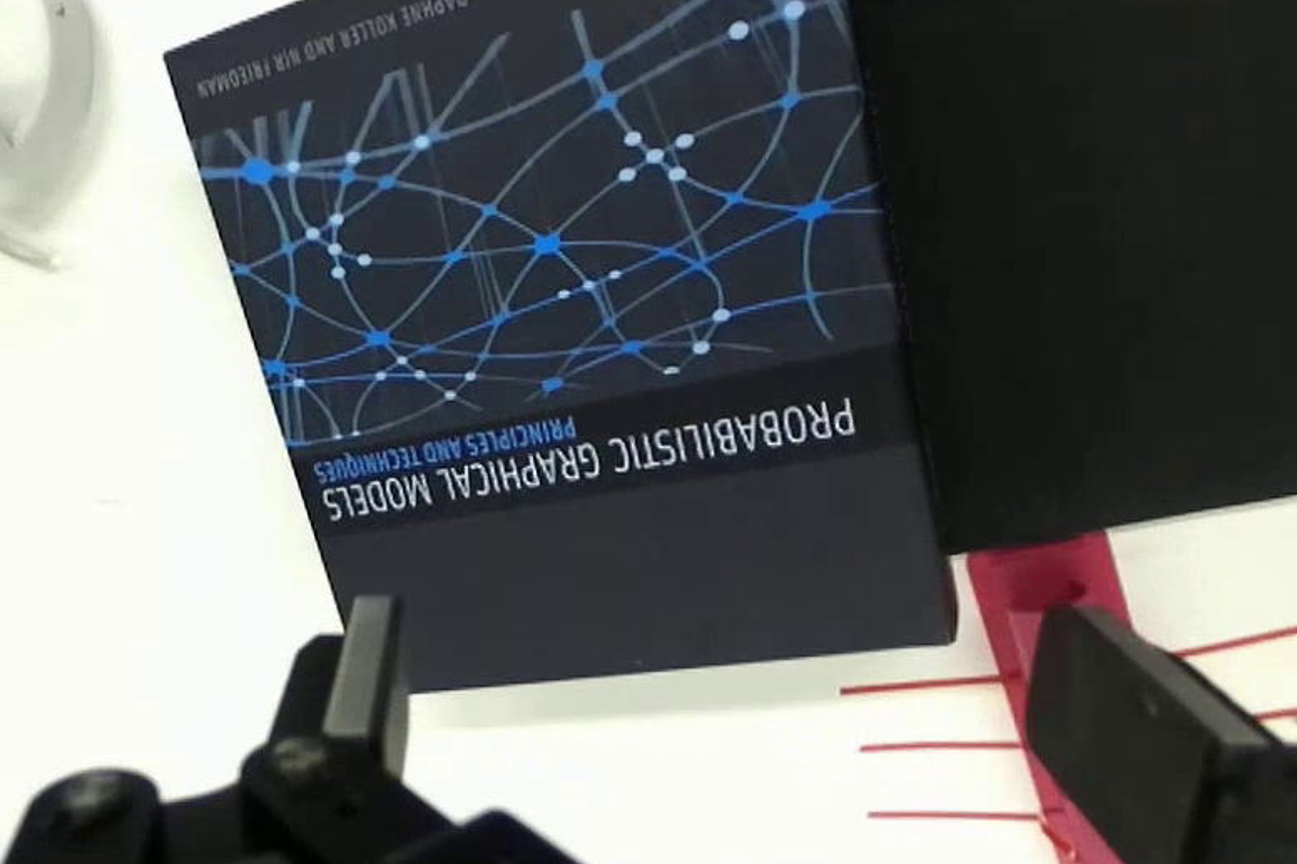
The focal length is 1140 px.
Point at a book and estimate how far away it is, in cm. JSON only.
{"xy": [532, 137], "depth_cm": 34.6}
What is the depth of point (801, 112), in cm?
31.7
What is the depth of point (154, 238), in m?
0.46
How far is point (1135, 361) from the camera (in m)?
0.36
